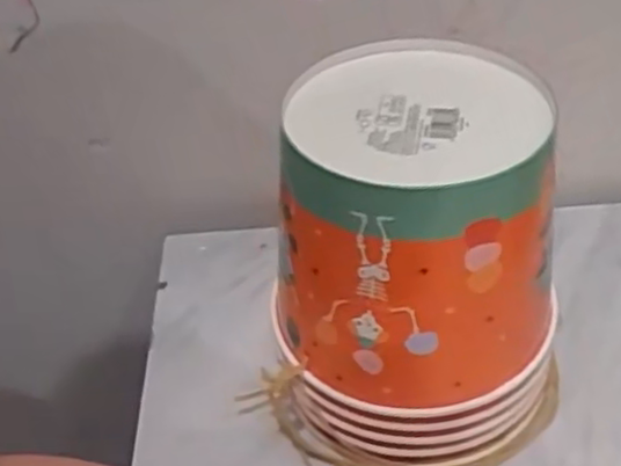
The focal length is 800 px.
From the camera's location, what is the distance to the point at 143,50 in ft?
1.755

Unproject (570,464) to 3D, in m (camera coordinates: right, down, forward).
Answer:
(0.145, 0.129, 0.449)

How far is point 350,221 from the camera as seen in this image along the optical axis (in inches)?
14.18

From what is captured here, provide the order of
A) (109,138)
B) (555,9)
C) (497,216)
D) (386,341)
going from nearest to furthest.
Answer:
1. (497,216)
2. (386,341)
3. (555,9)
4. (109,138)

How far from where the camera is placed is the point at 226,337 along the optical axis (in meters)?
0.537

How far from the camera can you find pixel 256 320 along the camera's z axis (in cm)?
54.5

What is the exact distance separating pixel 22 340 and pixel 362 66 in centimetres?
45.5

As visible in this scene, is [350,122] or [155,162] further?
[155,162]

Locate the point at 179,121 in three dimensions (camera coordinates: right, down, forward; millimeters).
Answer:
(-94, -80, 573)

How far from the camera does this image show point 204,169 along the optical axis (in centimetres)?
60.5

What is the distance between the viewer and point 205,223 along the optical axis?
63.8 centimetres

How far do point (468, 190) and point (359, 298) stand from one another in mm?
77

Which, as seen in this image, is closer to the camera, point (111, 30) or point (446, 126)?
point (446, 126)

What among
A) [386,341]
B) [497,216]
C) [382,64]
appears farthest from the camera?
[382,64]

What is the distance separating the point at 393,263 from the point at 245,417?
17.4cm

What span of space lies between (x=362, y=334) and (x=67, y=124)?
0.307m

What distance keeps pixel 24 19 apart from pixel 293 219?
261 mm

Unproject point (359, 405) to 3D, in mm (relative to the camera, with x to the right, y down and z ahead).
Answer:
(26, 90, 422)

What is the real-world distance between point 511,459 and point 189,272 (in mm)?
259

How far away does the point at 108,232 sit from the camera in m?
0.653

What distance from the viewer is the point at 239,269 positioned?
1.910 ft

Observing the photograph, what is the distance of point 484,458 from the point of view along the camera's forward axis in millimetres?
446
